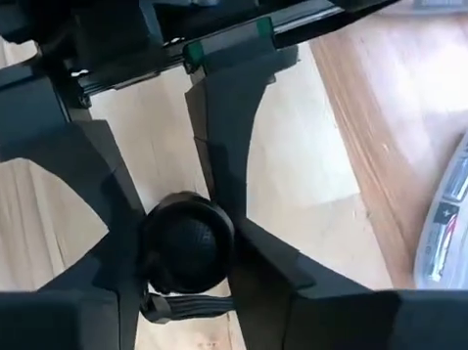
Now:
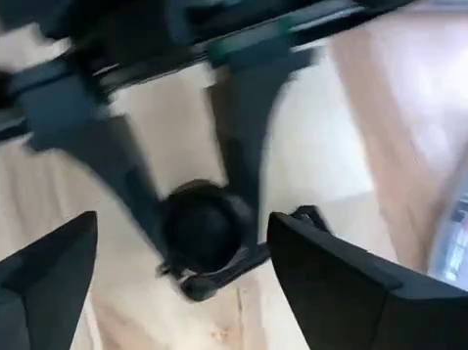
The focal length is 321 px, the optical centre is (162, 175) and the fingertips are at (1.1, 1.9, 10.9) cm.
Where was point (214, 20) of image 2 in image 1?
[192, 20]
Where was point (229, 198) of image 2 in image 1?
[218, 213]
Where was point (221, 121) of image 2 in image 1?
[200, 127]
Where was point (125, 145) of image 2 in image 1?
[102, 152]
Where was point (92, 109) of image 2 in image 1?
[66, 113]
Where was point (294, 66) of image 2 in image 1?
[273, 69]
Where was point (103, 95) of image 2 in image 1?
[77, 98]
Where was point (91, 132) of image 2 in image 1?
[65, 139]
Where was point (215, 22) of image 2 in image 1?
[193, 23]
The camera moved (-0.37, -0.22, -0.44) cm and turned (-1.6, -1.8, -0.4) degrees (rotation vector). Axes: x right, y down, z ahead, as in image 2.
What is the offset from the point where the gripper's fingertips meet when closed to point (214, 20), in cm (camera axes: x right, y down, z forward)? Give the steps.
Same point in image 1: (192, 20)
Lens distortion: small, but the point shifts too little to triangulate reliably
Estimated depth ≈ 10.6 cm
Right of the camera = (x − centre x) × depth ÷ focal length = (214 − 162) × 10.6 ÷ 321 = 1.7 cm
Down from the camera = (y − centre y) × depth ÷ focal length = (20 − 175) × 10.6 ÷ 321 = -5.1 cm
From the fingertips = (right, down, depth) − fingertips = (1.7, -5.1, 10.6) − (1.1, 1.9, 10.9) = (0.6, -7.0, -0.3) cm
Between the fingers? no
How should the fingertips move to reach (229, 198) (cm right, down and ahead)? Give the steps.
Same point in image 1: (218, 213)
Lens distortion: small
Without the rotation = (218, 213) rotated by (1.6, 1.8, 0.4) degrees = (228, 205)
Parallax in y = 205 − 198 = 7 px, too small to triangulate
Estimated depth ≈ 11.9 cm
Right of the camera = (x − centre x) × depth ÷ focal length = (229 − 162) × 11.9 ÷ 321 = 2.5 cm
Down from the camera = (y − centre y) × depth ÷ focal length = (198 − 175) × 11.9 ÷ 321 = 0.9 cm
From the fingertips = (right, down, depth) − fingertips = (2.5, 0.9, 11.9) − (1.1, 1.9, 10.9) = (1.4, -1.0, 1.0) cm
Between the fingers? maybe
